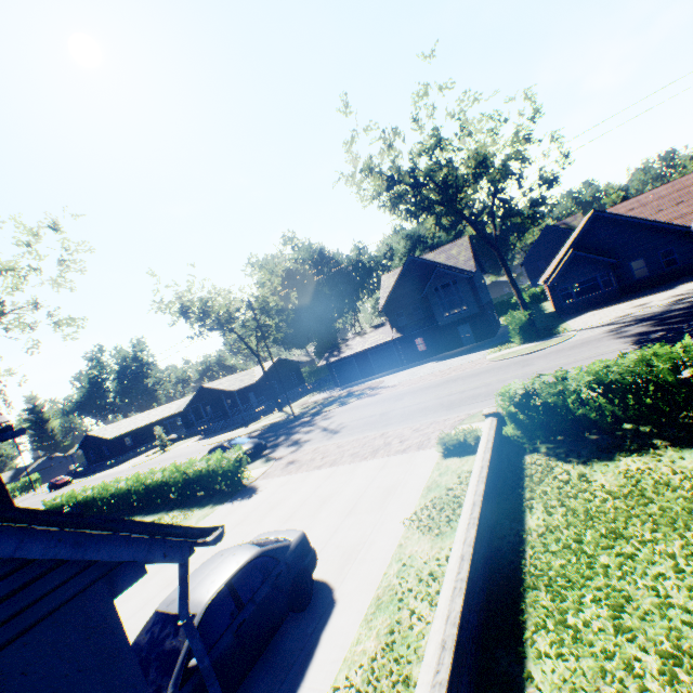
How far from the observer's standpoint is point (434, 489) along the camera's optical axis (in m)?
9.84

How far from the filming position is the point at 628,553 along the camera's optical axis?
17.9 feet

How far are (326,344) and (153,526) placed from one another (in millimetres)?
69047

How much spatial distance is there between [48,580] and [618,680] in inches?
240

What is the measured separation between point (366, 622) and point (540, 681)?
2906 millimetres

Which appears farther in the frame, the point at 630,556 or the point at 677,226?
the point at 677,226

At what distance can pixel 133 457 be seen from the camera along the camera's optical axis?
57.4 meters

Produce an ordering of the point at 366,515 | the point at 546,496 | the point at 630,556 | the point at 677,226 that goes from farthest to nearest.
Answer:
1. the point at 677,226
2. the point at 366,515
3. the point at 546,496
4. the point at 630,556

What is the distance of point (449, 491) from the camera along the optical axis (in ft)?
31.1

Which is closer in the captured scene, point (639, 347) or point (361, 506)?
point (361, 506)

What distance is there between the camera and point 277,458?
65.9ft

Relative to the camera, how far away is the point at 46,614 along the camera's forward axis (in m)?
2.96

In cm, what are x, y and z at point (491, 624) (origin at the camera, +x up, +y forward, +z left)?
(-422, 527, -220)

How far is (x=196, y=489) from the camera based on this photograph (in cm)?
1839

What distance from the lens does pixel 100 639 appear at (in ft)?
10.5

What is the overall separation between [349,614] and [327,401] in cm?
2942

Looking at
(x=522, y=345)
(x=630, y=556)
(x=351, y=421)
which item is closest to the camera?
(x=630, y=556)

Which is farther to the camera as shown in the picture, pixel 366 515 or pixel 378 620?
pixel 366 515

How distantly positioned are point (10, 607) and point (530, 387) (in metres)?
10.8

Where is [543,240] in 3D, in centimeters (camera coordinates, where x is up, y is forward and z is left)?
(1770, 5809, -3295)

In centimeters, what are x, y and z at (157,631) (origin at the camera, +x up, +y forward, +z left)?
(-475, 577, 315)

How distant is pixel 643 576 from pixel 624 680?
1624mm

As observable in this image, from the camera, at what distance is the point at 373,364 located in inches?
1650
